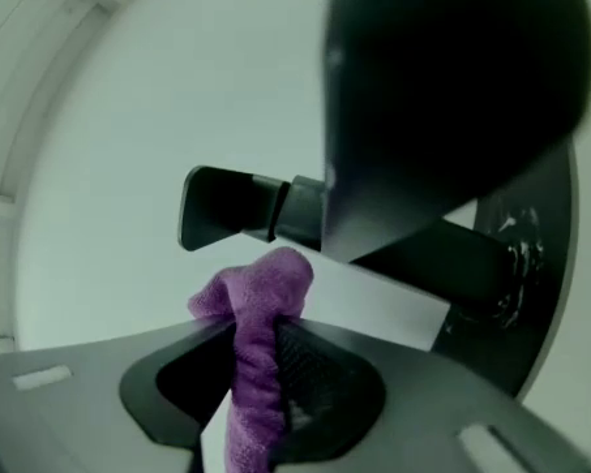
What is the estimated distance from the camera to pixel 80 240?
26.5 cm

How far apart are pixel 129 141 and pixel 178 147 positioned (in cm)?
13.3

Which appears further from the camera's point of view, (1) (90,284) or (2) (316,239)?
(1) (90,284)

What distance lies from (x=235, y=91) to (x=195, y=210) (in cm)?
21.4

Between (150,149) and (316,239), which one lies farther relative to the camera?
(150,149)

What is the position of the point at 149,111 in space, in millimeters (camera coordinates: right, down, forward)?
(-237, -207, 230)

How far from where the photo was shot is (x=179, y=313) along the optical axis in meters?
0.21

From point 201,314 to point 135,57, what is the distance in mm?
575

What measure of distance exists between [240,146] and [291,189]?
127mm

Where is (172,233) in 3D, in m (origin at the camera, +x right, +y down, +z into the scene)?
(-0.150, -0.001, 0.213)

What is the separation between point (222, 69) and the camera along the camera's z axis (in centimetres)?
20.5

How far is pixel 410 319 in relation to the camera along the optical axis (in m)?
0.18

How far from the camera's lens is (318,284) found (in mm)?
183

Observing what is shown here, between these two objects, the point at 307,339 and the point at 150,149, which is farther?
the point at 150,149

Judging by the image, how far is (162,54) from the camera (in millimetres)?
232

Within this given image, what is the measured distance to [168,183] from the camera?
217 mm

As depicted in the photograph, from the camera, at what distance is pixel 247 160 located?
0.20 m
